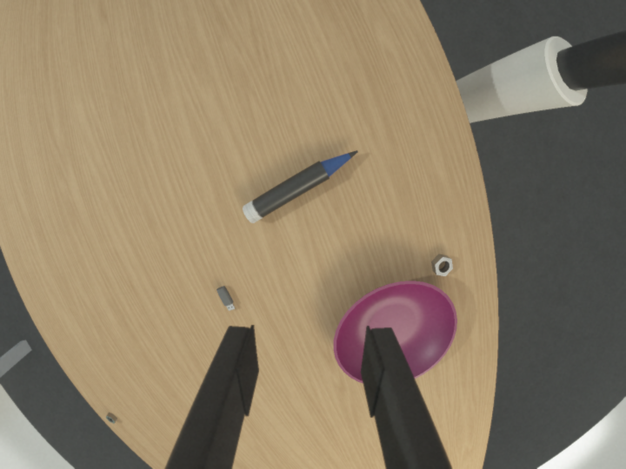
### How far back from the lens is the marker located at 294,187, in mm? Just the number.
231

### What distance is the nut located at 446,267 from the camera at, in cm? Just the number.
26.5

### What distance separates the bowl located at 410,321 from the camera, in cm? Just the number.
28.1

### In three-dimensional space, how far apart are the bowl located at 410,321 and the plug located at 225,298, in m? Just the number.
0.196

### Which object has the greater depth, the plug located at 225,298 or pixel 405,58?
plug located at 225,298

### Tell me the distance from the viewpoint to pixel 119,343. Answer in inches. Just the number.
11.6

